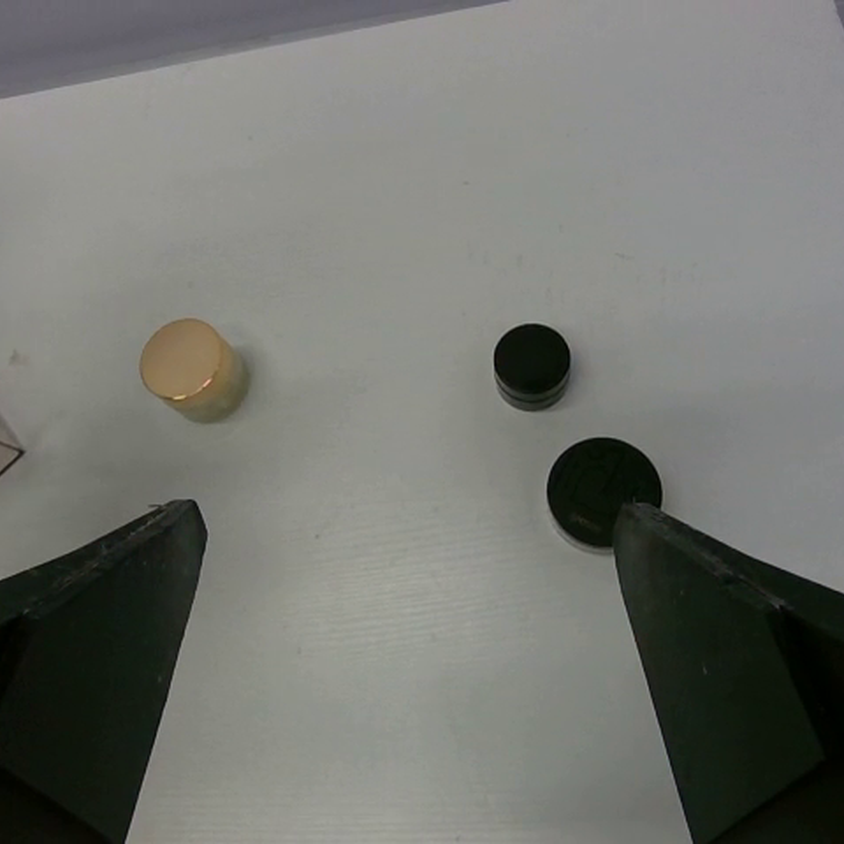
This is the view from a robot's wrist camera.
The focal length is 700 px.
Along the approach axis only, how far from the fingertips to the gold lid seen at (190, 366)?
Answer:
Around 0.222 metres.
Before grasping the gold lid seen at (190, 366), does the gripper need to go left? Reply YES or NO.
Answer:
YES.
